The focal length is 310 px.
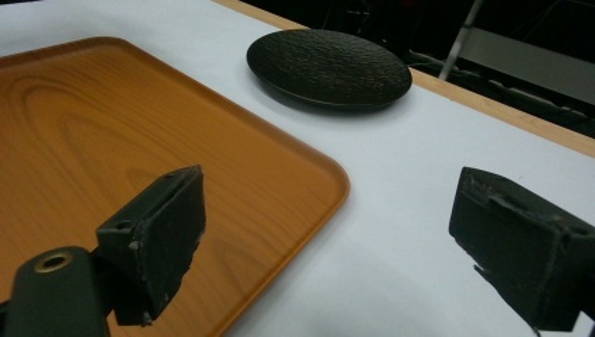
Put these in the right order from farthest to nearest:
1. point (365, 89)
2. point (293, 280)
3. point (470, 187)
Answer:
point (365, 89) > point (293, 280) > point (470, 187)

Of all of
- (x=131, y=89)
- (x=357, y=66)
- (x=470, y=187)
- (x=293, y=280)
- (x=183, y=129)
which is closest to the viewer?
(x=470, y=187)

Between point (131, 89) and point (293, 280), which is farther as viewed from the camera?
point (131, 89)

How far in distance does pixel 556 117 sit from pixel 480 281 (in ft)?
6.590

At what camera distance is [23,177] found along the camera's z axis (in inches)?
9.08

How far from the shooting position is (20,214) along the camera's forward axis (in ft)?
0.682

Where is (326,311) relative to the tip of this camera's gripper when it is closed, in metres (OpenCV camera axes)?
(0.009, 0.081, 0.074)

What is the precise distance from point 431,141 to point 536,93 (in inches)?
78.19

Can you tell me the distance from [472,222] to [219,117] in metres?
0.269

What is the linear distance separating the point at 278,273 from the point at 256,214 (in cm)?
5.4

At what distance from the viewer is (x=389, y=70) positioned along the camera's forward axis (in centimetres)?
39.7

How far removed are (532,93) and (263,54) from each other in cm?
204.4

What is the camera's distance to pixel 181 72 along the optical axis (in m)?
0.375

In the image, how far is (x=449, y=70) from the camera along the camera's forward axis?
1.580 m

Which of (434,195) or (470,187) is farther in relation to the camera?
(434,195)

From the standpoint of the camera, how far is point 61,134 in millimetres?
269

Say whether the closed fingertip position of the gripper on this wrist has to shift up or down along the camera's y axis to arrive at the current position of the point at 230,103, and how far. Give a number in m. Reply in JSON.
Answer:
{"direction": "up", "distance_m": 0.074}

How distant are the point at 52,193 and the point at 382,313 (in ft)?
0.809

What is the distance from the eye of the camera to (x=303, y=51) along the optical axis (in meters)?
0.427

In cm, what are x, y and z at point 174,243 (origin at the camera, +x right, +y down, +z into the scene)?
(-2.9, 1.8, 7.2)

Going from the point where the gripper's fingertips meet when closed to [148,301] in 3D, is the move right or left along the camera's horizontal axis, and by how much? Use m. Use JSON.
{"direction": "left", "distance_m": 0.040}

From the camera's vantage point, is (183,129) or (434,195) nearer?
(434,195)

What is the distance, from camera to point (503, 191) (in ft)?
0.243

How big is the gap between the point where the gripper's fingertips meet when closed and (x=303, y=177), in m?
0.151

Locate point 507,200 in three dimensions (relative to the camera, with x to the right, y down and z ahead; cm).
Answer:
(5.0, 0.8, 7.2)

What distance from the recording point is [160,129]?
0.943 feet

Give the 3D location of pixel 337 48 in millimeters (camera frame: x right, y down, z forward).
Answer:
(59, -173, 441)
